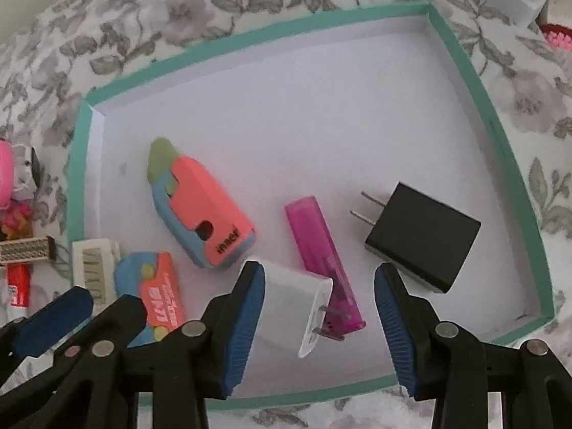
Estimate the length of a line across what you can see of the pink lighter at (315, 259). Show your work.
Physical size ≈ 8.1 cm
Endpoints: (293, 202), (345, 334)
Apparent size = √((345 - 293)² + (334 - 202)²) = 142 px
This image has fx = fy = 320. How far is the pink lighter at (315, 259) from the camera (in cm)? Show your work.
Depth = focal length × physical size / apparent size = 320 × 8.1 / 142 = 18.3 cm
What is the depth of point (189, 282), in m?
0.182
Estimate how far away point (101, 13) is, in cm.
28.7
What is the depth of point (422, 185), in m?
0.187
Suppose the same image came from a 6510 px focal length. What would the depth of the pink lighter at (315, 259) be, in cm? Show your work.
Depth = focal length × physical size / apparent size = 6510 × 8.1 / 142 = 371.3 cm
